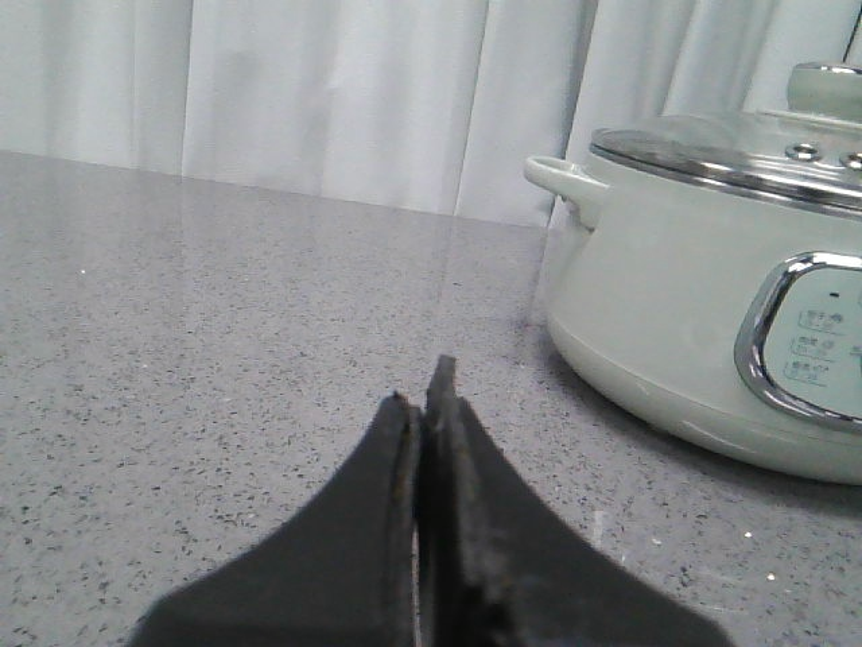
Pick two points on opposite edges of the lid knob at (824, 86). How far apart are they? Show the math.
True span ≈ 2.6 cm
Opposite edges: (823, 115), (826, 64)
Apparent span = √((826 − 823)² + (115 − 64)²) = 51 px
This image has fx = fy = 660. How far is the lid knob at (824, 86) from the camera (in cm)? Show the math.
Depth = focal length × true span / apparent span = 660 × 2.6 / 51 = 33.6 cm
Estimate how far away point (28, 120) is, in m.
0.743
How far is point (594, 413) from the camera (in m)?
0.359
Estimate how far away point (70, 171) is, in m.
0.718
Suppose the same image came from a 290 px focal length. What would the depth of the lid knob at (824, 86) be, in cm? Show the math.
Depth = focal length × true span / apparent span = 290 × 2.6 / 51 = 14.8 cm
